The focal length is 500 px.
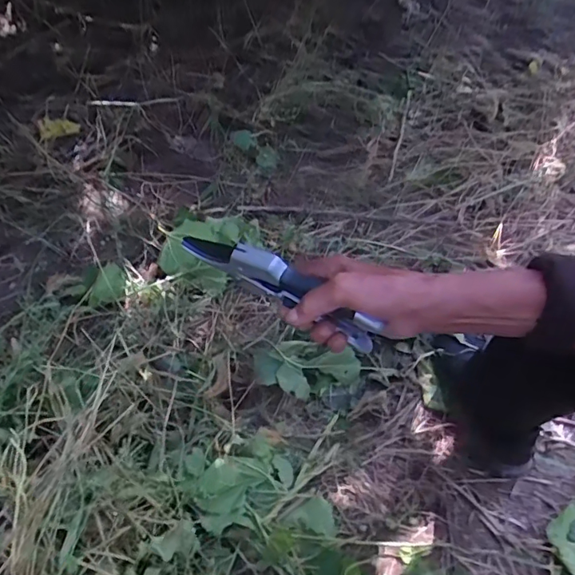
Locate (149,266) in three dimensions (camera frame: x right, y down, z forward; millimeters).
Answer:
(-280, -43, 1015)

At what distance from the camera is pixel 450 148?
118.4 centimetres

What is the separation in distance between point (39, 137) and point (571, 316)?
123.2 cm

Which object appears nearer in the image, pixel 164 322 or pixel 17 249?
pixel 164 322

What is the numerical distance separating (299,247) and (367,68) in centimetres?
69.1

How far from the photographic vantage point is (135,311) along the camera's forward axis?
3.007 ft

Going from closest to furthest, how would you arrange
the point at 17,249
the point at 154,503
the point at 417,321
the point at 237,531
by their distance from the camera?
1. the point at 417,321
2. the point at 154,503
3. the point at 237,531
4. the point at 17,249

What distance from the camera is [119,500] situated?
0.578 metres

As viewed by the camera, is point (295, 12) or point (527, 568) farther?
point (295, 12)

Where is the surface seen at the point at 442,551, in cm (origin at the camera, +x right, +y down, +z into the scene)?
(21.8, 37.0, 70.1)

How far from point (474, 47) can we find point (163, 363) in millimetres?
1295

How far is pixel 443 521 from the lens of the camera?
737 millimetres

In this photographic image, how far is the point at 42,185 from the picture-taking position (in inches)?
42.58

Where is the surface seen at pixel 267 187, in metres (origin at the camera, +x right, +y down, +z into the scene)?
(-0.046, -0.224, 1.118)

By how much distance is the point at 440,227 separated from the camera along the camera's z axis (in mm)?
1060

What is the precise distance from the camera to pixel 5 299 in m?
0.937

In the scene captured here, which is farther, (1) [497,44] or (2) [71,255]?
(1) [497,44]

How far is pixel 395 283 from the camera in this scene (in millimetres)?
379

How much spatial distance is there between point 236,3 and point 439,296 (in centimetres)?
115.0

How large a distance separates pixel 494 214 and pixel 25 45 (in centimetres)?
128.6

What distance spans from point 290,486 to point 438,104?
3.357ft

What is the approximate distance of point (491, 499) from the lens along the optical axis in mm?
760

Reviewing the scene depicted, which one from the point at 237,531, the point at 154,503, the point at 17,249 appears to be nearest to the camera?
the point at 154,503
